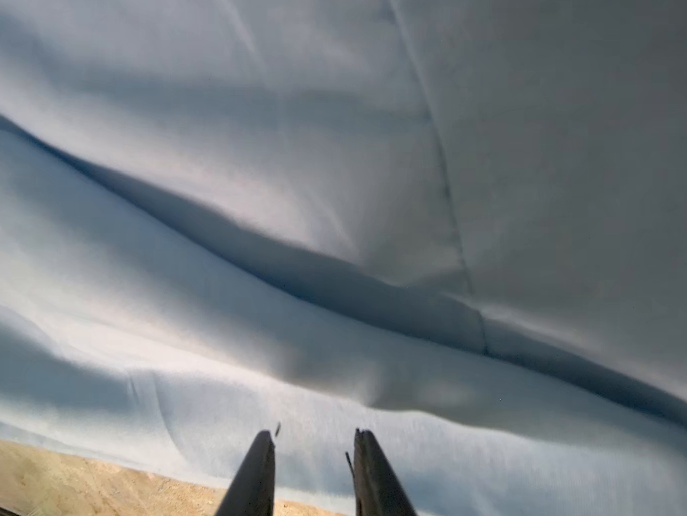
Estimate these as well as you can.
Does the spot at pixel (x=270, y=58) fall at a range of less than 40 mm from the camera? no
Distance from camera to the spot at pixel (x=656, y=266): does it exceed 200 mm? no
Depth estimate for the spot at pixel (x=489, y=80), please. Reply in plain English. 75 mm, roughly.
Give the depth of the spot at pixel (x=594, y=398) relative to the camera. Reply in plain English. Estimated at 103 mm.
